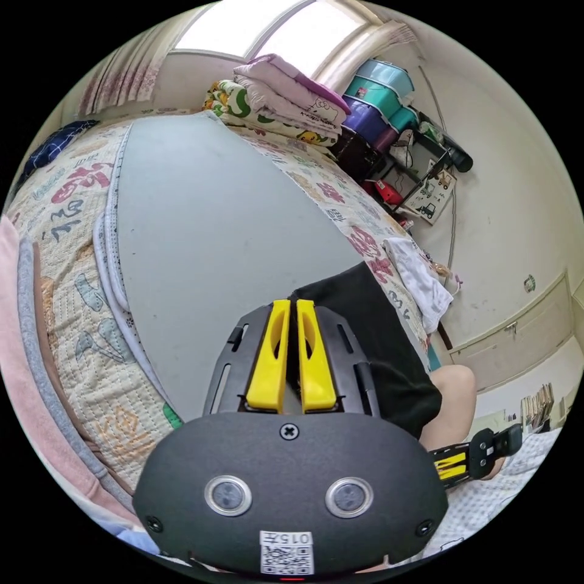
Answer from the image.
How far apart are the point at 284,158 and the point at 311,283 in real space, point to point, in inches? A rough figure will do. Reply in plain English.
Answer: The actual distance between the point at 284,158 and the point at 311,283 is close to 29 inches.
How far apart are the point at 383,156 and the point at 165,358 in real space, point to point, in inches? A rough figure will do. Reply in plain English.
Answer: The actual distance between the point at 383,156 and the point at 165,358 is close to 105 inches.
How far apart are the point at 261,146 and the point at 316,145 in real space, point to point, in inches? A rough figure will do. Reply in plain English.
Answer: The actual distance between the point at 261,146 and the point at 316,145 is close to 32 inches.
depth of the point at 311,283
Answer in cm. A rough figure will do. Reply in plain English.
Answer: Measured from the camera, the point at 311,283 is 31 centimeters away.
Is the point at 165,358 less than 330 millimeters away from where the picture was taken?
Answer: Yep.
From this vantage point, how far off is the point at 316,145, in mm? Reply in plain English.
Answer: The point at 316,145 has a depth from the camera of 1119 millimeters.
